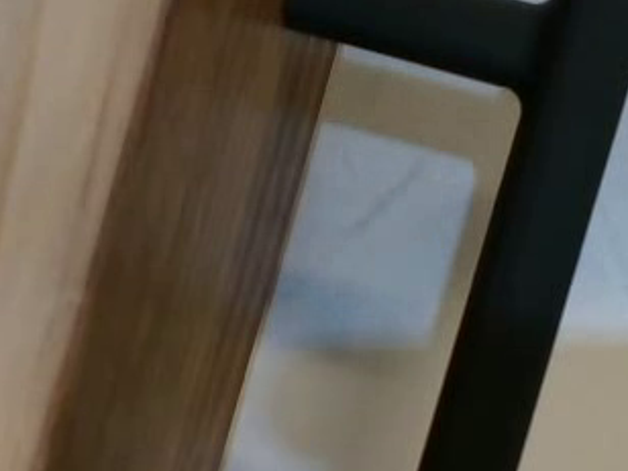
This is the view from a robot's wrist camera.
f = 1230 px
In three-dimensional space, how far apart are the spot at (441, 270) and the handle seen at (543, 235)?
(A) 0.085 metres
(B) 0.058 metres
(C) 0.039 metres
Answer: A
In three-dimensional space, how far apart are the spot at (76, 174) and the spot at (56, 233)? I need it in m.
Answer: 0.006 metres
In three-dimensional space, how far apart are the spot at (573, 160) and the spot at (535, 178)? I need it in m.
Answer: 0.006 metres
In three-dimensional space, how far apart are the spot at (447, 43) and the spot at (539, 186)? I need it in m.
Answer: 0.025 metres
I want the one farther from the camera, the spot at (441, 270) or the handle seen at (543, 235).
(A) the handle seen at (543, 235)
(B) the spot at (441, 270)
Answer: B
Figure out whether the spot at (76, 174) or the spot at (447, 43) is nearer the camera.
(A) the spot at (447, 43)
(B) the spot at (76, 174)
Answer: B
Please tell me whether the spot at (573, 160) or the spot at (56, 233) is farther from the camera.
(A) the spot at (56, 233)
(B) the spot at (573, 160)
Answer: B
